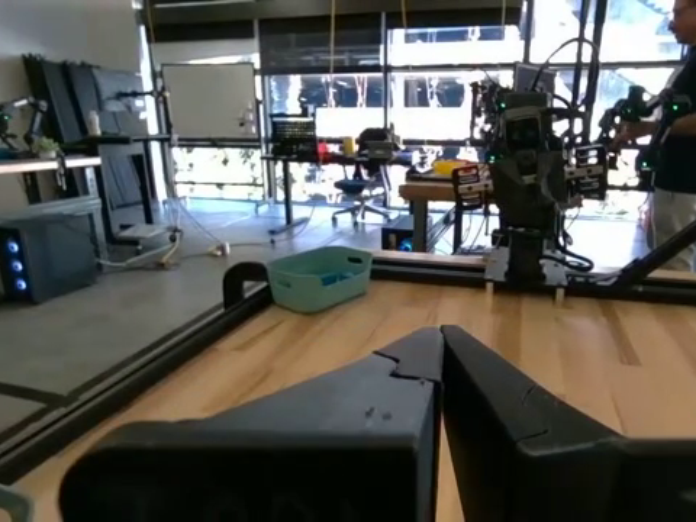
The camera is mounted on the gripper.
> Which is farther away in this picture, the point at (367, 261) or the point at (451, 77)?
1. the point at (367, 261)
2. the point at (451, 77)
2
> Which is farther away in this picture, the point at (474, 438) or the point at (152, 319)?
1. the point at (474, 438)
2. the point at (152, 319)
2
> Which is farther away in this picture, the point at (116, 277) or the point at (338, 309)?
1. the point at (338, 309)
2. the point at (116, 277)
2
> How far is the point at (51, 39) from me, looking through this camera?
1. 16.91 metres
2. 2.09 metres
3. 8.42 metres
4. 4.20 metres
4
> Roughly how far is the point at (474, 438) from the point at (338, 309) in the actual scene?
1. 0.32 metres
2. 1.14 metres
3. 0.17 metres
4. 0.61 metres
4
